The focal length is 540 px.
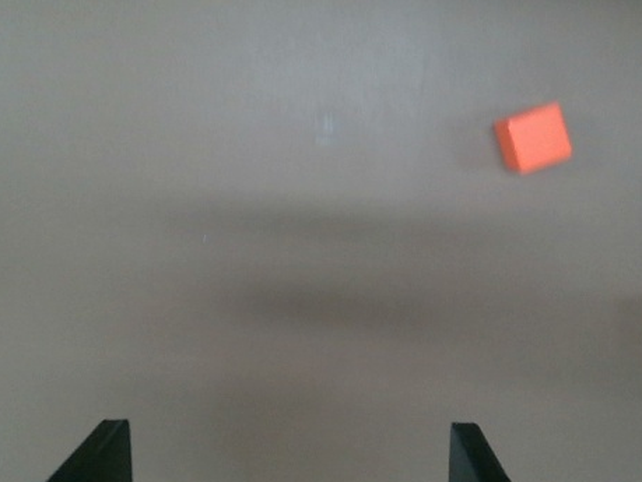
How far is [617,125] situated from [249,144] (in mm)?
371

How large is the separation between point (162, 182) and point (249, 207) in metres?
0.095

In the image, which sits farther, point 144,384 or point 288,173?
point 144,384

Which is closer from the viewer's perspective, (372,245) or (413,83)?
(413,83)

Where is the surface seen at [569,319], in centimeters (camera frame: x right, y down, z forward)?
(26.7, 8.4, 57.7)

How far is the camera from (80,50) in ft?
1.791

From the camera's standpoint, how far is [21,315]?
0.608 m

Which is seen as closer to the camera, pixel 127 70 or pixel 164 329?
pixel 127 70

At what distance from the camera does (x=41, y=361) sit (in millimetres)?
618

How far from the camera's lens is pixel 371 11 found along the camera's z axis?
1.720ft

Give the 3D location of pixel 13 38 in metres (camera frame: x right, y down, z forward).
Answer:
(-0.314, -0.207, 0.547)

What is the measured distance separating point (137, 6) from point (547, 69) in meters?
0.411

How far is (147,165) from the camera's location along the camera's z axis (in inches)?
22.31

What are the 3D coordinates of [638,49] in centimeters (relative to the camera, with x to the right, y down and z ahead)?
(31.0, -18.7, 51.9)

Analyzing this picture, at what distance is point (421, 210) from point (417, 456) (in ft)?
0.925

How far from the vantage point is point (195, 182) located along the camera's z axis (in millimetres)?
568

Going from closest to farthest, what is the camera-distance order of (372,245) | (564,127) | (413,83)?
(564,127)
(413,83)
(372,245)

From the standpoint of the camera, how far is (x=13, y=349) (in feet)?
2.025

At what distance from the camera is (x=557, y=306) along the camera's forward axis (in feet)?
1.887

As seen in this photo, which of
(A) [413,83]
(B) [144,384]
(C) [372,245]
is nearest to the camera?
(A) [413,83]

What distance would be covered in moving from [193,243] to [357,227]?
175 mm

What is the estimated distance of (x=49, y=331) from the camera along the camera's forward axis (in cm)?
61.1

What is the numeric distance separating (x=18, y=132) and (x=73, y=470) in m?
0.541
